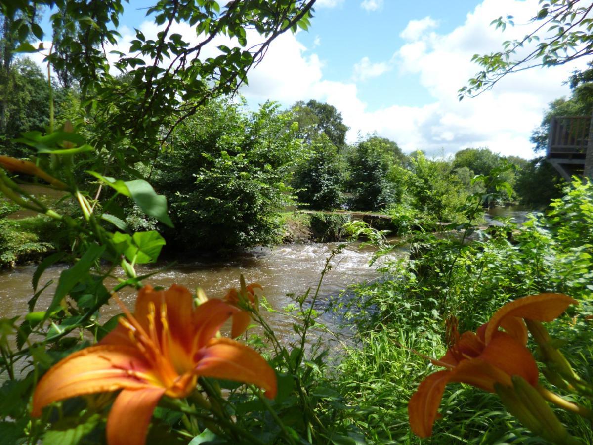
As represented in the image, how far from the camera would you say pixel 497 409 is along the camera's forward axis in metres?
2.01

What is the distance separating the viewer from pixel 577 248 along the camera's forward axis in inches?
115

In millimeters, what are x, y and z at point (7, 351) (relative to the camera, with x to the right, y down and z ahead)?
(-506, 226, 582)

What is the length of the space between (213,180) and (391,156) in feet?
40.4

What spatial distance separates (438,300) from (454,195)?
9.45 metres

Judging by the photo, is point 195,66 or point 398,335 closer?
point 195,66

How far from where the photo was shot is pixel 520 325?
1.63 feet

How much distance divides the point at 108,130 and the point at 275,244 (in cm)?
1040

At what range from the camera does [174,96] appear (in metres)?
2.36

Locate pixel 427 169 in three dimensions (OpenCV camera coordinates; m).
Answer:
(4.33, -1.75, 10.96)

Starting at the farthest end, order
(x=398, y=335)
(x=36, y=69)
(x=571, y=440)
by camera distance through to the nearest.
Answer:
(x=36, y=69)
(x=398, y=335)
(x=571, y=440)

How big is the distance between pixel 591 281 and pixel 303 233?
11.2m

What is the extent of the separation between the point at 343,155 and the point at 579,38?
618 inches

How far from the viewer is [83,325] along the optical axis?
0.57 meters

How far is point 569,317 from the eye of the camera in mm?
2656

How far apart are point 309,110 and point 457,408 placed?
4479 centimetres

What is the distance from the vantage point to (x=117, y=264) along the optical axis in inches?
20.6

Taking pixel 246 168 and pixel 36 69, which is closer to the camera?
pixel 246 168

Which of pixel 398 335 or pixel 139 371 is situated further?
pixel 398 335

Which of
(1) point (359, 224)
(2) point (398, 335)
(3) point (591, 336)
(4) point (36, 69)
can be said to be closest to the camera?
(3) point (591, 336)

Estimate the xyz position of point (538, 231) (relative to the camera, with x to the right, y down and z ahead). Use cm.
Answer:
(242, 9, 333)

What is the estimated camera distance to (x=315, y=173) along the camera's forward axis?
17609 millimetres

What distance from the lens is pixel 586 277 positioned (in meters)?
2.82
